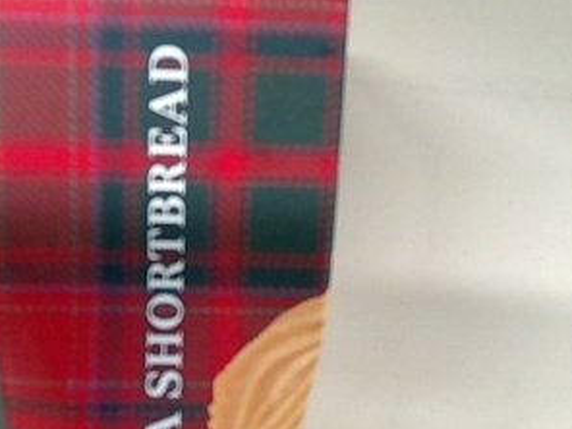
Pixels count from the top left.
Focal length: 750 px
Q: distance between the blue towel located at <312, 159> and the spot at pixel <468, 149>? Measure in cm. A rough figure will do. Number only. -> Blue towel not found
how far away is the red cookie box located at <165, 254> from the spot at pixel <319, 329>
Measure in cm. A rough figure will do. Number only. -> 2
